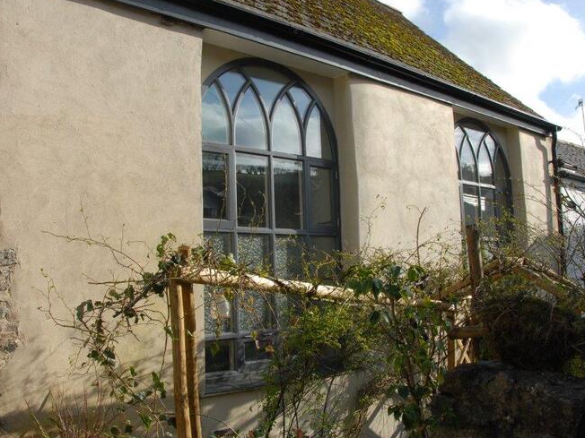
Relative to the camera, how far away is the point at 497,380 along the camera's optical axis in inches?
157

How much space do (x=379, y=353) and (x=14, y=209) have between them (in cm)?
330

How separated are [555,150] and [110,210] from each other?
8135mm

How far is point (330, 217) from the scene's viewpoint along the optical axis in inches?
269

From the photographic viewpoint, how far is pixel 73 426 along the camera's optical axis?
3804 mm

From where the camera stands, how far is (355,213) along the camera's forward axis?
670 cm

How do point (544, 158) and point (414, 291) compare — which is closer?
point (414, 291)

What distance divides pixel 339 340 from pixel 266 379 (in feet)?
3.18

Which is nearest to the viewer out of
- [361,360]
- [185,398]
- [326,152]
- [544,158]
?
[185,398]

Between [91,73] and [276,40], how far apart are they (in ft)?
6.66

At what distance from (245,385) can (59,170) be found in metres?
2.44

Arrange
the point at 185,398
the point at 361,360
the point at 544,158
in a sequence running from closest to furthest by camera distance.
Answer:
the point at 185,398 < the point at 361,360 < the point at 544,158

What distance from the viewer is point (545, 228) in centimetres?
925

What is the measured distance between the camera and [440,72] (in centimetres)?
872

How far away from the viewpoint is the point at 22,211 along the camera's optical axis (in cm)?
439

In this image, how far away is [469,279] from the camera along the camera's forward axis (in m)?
4.90

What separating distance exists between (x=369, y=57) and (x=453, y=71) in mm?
2902

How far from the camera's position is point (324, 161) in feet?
22.6

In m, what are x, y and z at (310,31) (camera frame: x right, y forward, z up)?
(0.19, 6.33, 1.97)

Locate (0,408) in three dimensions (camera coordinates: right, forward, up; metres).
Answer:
(-2.01, 4.10, -1.31)

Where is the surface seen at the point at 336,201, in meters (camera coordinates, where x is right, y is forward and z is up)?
(0.50, 6.89, 0.21)

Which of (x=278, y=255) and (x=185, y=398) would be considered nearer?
(x=185, y=398)

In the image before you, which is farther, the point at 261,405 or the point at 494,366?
the point at 261,405
